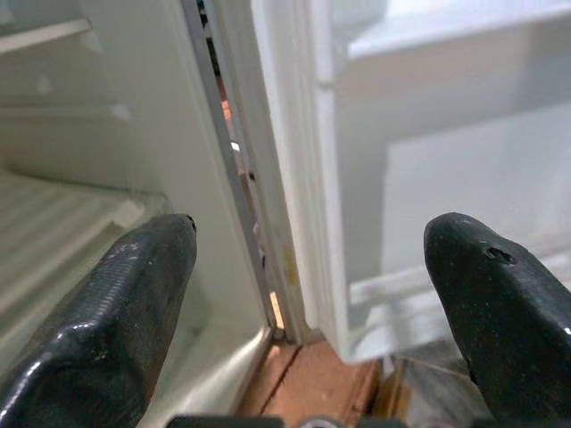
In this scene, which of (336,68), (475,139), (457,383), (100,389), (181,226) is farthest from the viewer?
(457,383)

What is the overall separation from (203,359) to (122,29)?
0.394m

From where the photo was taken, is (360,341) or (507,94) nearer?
(507,94)

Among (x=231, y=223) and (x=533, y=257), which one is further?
(x=231, y=223)

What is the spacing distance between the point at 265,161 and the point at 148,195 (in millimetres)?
156

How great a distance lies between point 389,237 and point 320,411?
0.249 meters

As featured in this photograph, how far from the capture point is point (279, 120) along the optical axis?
272mm

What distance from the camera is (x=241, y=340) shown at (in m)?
0.503

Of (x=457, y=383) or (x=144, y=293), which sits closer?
(x=144, y=293)

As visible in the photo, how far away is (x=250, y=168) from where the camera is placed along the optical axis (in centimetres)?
34.6

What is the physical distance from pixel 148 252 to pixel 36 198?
0.431 meters

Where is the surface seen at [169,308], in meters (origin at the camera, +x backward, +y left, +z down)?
(-0.080, 0.027, 0.021)

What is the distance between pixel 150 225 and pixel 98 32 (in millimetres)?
301

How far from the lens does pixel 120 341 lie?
6.0 centimetres

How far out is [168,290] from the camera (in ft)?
0.259

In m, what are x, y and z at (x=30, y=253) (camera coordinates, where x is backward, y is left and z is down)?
(-0.335, 0.243, 0.037)

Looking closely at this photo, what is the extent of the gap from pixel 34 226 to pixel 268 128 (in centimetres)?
26.6

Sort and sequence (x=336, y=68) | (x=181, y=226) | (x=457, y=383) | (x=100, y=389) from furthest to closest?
(x=457, y=383) → (x=336, y=68) → (x=181, y=226) → (x=100, y=389)

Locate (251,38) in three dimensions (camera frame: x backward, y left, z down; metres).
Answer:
(-0.266, 0.028, -0.130)

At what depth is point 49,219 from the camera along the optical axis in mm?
376

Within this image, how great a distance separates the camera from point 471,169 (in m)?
0.383

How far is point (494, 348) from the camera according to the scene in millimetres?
72

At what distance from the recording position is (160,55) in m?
0.297
